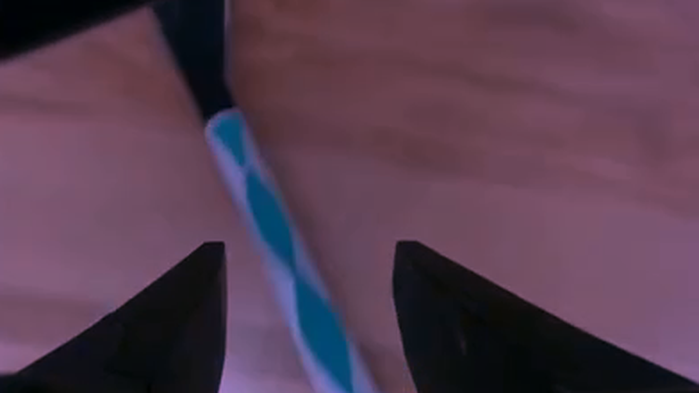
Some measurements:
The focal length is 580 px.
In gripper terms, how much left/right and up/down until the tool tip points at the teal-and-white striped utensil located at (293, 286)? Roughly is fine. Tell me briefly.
0.00 m left and 0.01 m down in the gripper frame.

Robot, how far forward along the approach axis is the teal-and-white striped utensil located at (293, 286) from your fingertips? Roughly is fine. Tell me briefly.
Something like 0.01 m.

